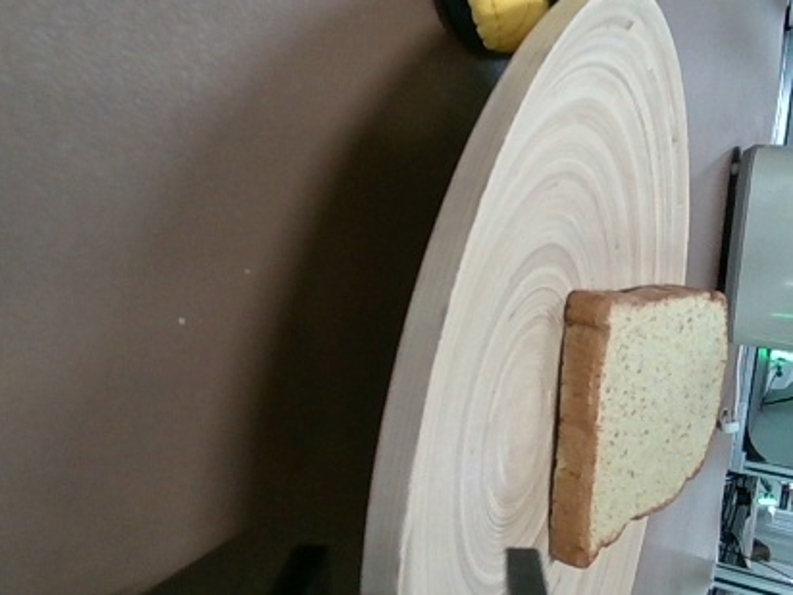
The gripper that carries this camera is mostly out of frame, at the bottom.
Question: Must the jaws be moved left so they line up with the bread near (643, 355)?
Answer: no

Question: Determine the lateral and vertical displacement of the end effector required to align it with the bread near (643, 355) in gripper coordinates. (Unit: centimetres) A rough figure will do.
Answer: right: 8 cm, up: 3 cm

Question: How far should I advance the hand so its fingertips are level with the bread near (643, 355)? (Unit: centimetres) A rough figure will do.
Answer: 14 cm

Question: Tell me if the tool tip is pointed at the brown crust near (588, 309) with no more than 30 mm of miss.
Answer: no

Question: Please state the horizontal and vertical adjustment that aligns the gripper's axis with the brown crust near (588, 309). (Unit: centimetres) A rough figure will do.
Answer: right: 6 cm, up: 5 cm

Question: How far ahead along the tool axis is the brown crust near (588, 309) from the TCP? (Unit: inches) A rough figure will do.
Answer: 4 in

